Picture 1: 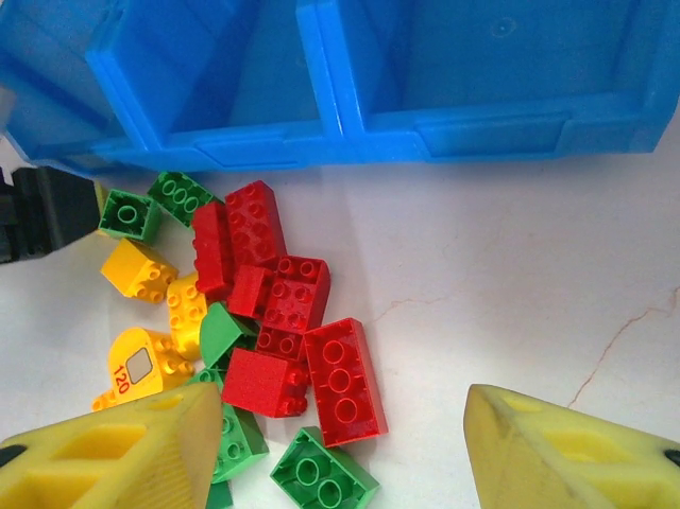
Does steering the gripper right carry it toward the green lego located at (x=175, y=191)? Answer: no
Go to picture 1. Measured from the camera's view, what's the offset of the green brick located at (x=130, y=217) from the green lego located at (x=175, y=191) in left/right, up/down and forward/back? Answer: 4.0 cm left, then 1.9 cm down, then 1.0 cm forward
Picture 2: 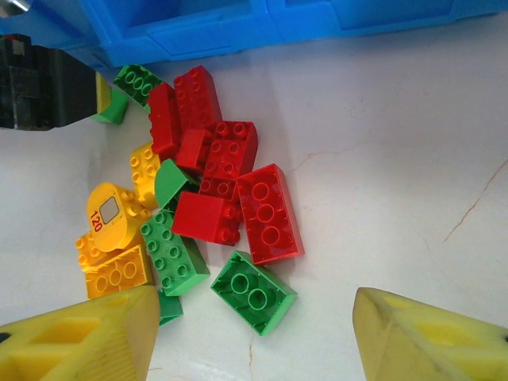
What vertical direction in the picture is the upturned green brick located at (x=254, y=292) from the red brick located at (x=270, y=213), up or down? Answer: down
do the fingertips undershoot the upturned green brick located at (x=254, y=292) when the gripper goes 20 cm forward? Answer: no
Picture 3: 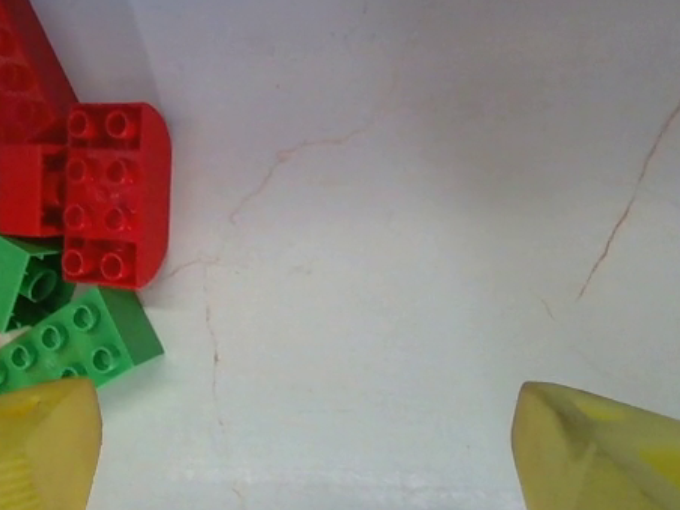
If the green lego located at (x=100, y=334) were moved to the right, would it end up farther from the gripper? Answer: no
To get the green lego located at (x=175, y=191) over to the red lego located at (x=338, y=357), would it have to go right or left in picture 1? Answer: right
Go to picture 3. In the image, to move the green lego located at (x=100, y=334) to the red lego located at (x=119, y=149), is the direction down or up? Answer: up
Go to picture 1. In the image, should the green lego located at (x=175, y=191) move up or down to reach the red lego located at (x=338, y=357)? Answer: down
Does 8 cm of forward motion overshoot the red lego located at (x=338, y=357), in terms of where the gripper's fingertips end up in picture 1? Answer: no
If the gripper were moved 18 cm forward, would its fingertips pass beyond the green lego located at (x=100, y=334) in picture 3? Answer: yes
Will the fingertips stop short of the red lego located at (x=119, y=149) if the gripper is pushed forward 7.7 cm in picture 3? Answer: yes
